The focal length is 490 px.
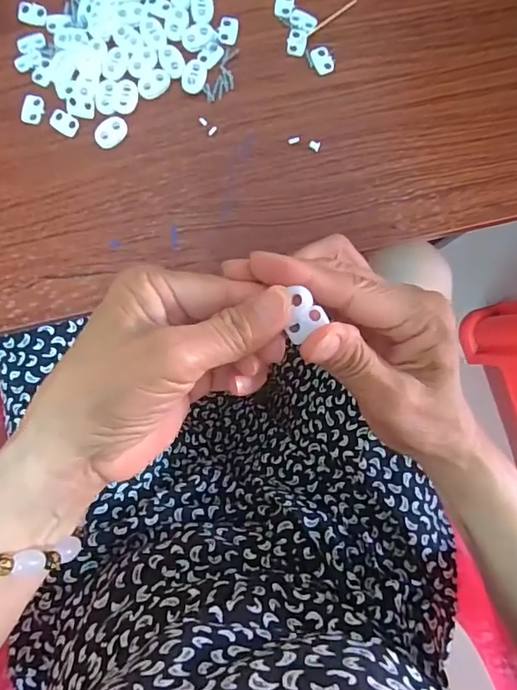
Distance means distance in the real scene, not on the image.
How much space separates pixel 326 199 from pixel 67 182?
17.7cm

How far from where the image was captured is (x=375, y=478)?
426 mm

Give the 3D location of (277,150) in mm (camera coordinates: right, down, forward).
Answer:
(13, -134, 339)

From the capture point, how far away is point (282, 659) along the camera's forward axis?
22.3cm

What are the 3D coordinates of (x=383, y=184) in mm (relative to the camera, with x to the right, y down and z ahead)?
(87, -112, 342)

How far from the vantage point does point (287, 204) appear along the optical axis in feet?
1.112

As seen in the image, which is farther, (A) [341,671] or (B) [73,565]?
(B) [73,565]

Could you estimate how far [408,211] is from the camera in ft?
1.119

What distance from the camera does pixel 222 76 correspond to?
1.107ft

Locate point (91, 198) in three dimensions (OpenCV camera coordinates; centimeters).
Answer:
(-11.3, -10.0, 33.3)

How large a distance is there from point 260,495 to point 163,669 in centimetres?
24.1

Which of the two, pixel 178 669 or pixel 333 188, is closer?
pixel 178 669

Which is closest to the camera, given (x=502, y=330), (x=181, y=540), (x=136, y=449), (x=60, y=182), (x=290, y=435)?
(x=136, y=449)

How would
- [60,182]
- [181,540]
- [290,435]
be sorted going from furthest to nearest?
[290,435] > [181,540] > [60,182]

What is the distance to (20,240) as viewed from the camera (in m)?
0.327

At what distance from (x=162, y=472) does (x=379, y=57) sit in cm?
38.8

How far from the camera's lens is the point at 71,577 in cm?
41.2

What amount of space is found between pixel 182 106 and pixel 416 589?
1.278ft

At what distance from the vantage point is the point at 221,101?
1.106 feet

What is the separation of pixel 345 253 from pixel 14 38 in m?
0.276

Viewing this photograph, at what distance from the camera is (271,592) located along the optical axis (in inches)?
12.73

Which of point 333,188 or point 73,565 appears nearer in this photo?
point 333,188

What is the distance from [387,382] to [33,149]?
0.279 metres
